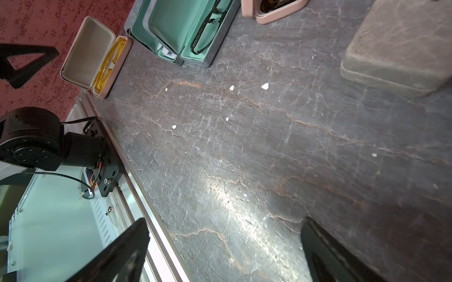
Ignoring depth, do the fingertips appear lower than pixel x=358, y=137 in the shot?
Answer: yes
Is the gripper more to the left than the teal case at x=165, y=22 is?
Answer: no
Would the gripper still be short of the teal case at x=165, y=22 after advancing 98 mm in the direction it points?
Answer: yes
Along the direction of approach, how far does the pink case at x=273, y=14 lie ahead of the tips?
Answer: 19.0 cm
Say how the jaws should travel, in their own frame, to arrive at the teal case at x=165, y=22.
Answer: left by 9.1 cm; up by 12.8 cm; forward by 22.9 cm
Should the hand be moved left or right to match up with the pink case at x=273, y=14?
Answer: right
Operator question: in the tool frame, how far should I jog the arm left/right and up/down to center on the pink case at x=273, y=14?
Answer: right by 6.4 cm; up by 13.1 cm
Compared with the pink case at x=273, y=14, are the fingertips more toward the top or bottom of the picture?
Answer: bottom
